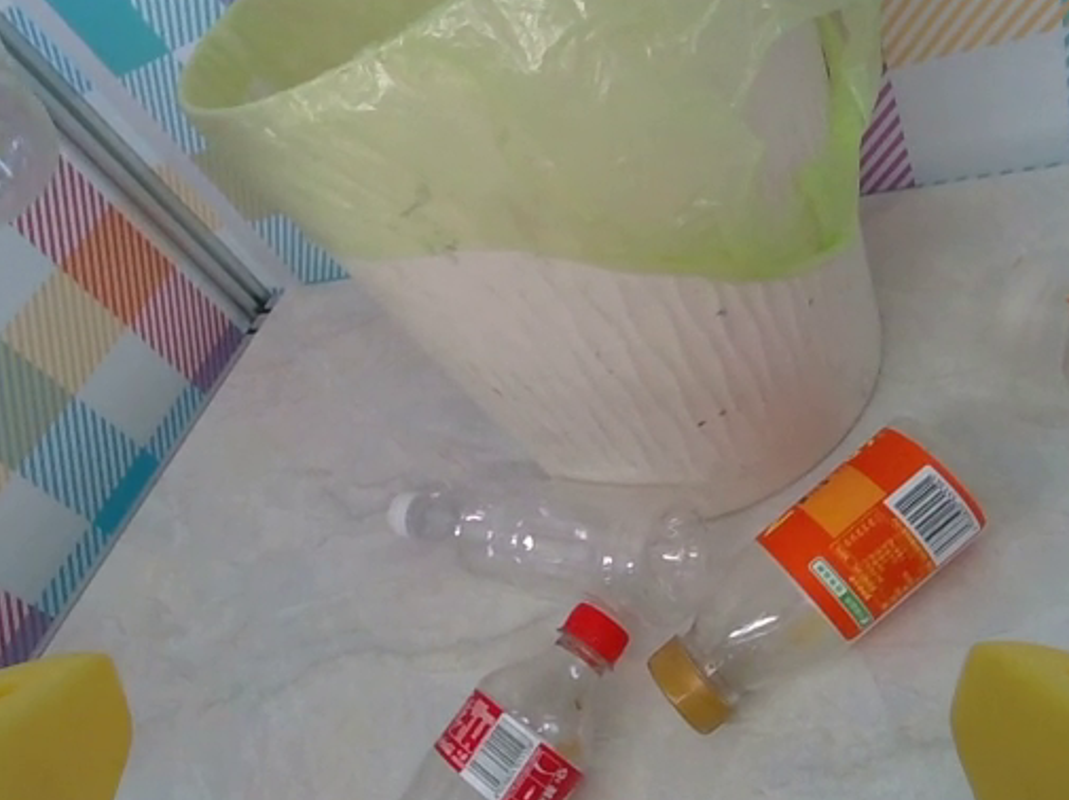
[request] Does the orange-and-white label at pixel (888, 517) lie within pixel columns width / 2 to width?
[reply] Yes
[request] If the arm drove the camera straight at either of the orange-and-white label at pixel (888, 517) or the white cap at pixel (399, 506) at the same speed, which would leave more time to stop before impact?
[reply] The white cap
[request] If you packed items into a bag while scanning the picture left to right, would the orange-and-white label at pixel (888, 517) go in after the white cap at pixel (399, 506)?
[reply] Yes
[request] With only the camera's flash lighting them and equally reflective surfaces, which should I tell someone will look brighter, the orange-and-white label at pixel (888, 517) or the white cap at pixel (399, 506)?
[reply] The orange-and-white label
